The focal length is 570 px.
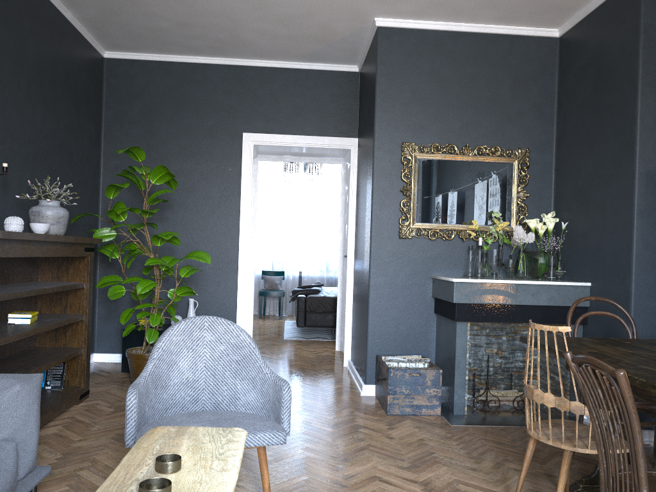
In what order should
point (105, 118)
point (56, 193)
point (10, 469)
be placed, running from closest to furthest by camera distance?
1. point (10, 469)
2. point (56, 193)
3. point (105, 118)

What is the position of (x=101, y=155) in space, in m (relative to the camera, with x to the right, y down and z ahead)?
(-2.20, -0.97, 5.51)

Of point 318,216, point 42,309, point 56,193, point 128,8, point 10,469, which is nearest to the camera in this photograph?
point 10,469

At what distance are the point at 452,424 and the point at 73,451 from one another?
2.32 metres

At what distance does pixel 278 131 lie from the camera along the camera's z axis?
18.5 ft

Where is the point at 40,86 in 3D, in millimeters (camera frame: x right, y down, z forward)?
(-2105, -1233, 4162)

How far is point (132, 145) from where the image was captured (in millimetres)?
5531

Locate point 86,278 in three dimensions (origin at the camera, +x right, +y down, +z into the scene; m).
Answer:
(-1.74, 0.17, 4.09)

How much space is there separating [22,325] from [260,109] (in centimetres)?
308

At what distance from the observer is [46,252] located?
3358 millimetres

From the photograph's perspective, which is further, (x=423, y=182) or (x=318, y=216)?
(x=318, y=216)

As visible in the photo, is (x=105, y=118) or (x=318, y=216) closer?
(x=105, y=118)

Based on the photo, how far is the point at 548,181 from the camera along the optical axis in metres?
4.64

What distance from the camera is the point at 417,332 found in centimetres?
457

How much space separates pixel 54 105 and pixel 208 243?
6.03 ft

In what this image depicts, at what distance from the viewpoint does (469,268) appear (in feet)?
14.8

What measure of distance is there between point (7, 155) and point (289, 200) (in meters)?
6.58

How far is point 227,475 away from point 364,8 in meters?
3.85

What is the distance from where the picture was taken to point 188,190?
5569 millimetres

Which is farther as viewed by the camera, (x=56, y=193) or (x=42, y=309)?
(x=42, y=309)

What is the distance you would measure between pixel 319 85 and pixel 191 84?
1.26 m

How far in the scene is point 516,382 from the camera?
4585 mm

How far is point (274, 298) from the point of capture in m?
10.1
